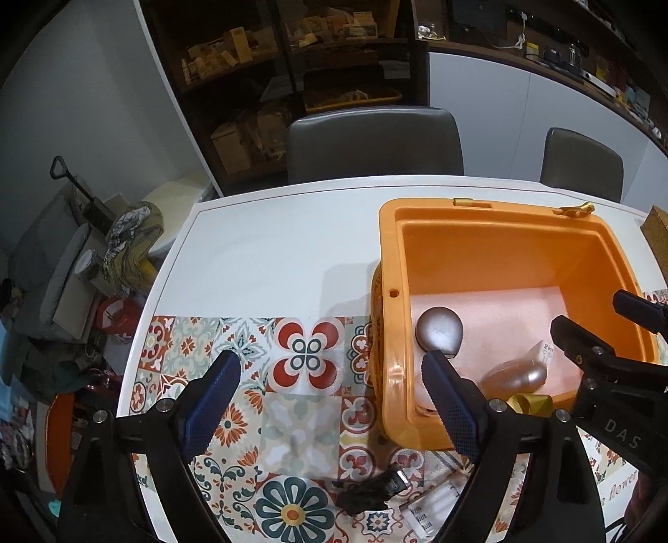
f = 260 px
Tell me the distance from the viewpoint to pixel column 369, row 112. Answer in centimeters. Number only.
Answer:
43.4
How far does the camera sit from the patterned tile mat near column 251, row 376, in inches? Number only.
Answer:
11.6
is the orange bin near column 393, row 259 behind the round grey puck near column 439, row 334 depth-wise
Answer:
No.
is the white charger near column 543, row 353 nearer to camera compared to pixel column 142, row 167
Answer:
Yes.
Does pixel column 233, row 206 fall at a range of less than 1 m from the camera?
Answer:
Yes.
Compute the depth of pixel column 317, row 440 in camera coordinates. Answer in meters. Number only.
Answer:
0.243
